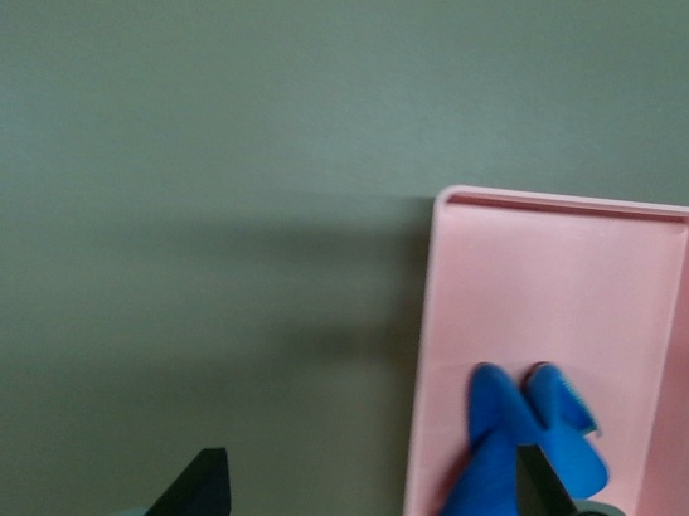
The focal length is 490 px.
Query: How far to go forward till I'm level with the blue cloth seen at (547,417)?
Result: 199 mm.
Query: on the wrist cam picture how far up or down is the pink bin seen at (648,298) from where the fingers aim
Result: 8 mm up.
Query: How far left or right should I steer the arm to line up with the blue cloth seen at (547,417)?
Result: 120 mm right.
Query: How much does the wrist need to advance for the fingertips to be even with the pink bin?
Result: 267 mm.
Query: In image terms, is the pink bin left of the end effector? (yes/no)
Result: No.
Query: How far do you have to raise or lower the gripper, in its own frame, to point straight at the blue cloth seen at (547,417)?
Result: 72 mm down.
